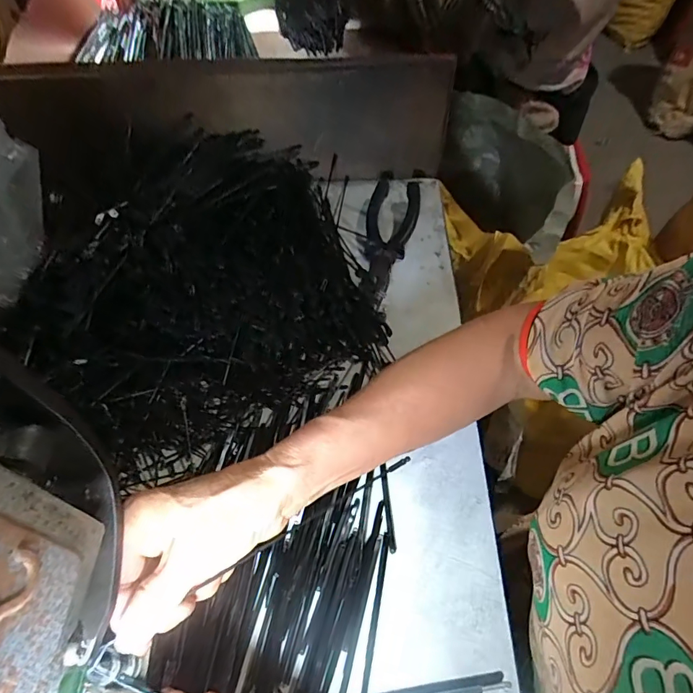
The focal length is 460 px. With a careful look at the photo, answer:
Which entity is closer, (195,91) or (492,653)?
(492,653)

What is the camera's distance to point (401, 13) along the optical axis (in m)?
0.742

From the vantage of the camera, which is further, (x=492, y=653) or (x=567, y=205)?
(x=567, y=205)

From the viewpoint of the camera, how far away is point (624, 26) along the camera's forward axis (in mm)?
2134

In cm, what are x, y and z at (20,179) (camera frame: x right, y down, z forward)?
(-25.2, -12.5, 38.4)

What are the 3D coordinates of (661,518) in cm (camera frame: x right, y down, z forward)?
(14.0, 7.7, 19.2)

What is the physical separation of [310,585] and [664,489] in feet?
0.703

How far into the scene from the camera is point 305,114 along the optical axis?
522mm

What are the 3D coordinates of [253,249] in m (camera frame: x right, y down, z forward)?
(-0.084, -0.084, 0.439)

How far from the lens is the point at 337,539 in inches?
12.22

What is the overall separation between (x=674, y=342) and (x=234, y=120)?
46.9 centimetres

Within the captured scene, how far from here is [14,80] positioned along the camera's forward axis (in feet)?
1.595

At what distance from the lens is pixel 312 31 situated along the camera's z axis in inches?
31.50

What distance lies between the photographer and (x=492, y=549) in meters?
0.301

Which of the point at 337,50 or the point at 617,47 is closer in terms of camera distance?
the point at 337,50

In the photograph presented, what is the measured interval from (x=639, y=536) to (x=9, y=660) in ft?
0.792

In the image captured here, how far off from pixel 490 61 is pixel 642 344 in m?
0.721

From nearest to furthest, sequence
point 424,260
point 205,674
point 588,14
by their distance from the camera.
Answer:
1. point 205,674
2. point 424,260
3. point 588,14

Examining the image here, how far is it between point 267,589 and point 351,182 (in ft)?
1.501

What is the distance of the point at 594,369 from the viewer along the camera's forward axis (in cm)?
26.6

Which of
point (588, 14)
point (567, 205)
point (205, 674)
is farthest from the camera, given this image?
point (588, 14)

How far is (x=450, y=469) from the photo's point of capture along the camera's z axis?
34.1 cm

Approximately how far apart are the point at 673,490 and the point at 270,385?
0.286m
